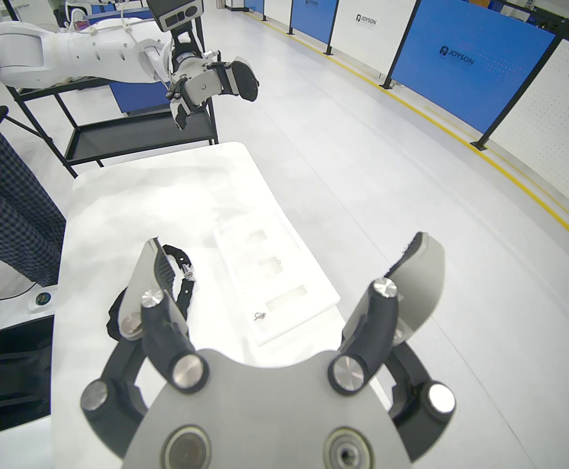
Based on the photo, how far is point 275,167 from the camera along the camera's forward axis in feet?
5.633

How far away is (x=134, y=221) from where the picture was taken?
58.4cm

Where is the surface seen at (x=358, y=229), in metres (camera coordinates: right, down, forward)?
(0.525, 0.034, 1.401)

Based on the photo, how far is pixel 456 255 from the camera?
1.305m

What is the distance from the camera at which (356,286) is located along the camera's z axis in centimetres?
117.2

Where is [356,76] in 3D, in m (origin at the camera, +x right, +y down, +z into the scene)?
(1.044, -2.003, 2.777)

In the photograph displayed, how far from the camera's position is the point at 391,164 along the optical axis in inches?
71.12

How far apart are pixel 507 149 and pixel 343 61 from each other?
7.586 feet

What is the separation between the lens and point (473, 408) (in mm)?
830

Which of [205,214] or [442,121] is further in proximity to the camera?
[442,121]

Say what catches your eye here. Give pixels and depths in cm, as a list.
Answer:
- key [258, 316]: 43.2 cm
- black shelf cart [132, 132]: 124.7 cm

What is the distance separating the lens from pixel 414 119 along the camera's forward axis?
7.555 ft

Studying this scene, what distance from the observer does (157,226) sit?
58.2 cm

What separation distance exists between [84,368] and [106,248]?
276mm

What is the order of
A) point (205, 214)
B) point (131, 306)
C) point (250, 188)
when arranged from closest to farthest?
point (131, 306) < point (205, 214) < point (250, 188)

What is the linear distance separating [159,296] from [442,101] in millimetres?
2855

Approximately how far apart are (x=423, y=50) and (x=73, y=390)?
3.192 meters
